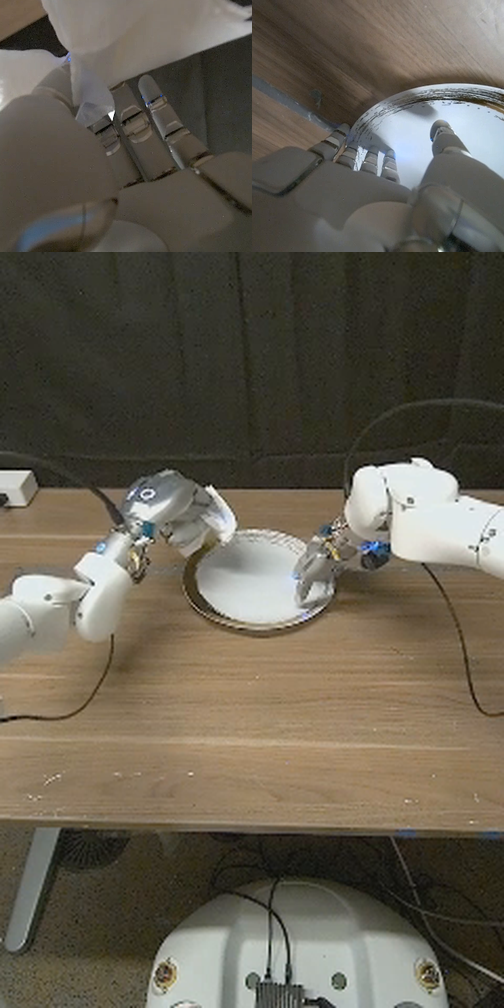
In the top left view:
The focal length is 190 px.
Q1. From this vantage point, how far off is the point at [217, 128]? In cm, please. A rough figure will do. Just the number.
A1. 38

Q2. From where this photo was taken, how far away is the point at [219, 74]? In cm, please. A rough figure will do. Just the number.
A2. 35

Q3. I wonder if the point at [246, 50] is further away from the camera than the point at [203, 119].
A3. no

